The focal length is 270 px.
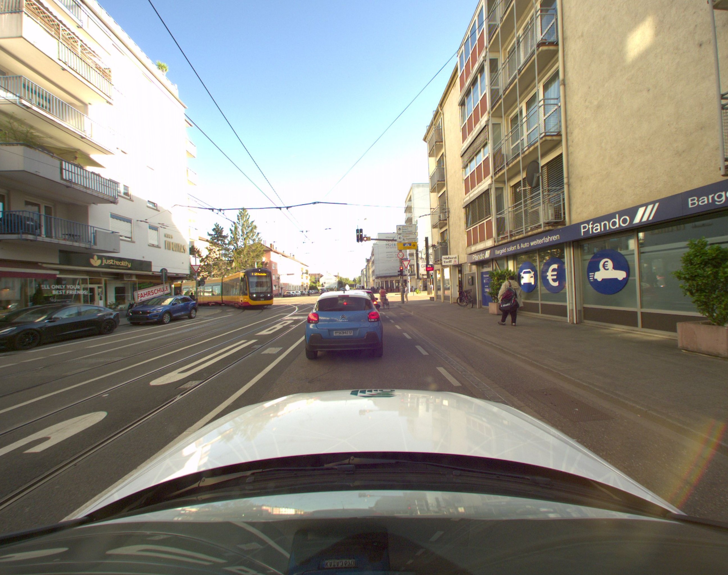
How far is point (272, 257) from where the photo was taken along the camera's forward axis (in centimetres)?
7073

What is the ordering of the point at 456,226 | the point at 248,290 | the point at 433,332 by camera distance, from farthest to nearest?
the point at 248,290 → the point at 456,226 → the point at 433,332

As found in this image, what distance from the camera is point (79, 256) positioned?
14.7 meters

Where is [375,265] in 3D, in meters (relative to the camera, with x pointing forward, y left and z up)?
(74.26, -1.76, 5.58)

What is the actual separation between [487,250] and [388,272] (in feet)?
202

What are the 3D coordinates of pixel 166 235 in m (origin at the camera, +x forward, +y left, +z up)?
(21.41, 15.92, 3.87)

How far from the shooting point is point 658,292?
6.06 metres

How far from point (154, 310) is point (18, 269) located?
195 inches

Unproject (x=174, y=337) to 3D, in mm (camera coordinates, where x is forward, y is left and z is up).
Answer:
(9868, 7043, -1830)

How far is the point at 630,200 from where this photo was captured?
6.47 meters

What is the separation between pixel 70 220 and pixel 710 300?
82.3 feet

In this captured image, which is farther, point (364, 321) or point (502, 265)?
point (502, 265)

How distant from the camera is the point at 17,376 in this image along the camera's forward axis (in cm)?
541

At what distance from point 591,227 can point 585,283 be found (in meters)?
1.92

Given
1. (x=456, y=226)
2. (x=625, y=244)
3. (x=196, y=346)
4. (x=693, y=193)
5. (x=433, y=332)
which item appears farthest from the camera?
(x=456, y=226)

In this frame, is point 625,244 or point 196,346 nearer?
point 196,346

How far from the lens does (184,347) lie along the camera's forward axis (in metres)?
7.66

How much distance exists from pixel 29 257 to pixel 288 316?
38.5 feet

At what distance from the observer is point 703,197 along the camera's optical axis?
4.75m

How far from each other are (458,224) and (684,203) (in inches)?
490

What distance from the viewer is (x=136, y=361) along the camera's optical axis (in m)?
6.23

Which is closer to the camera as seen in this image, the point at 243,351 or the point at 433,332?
the point at 243,351

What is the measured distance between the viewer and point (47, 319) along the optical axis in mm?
10833
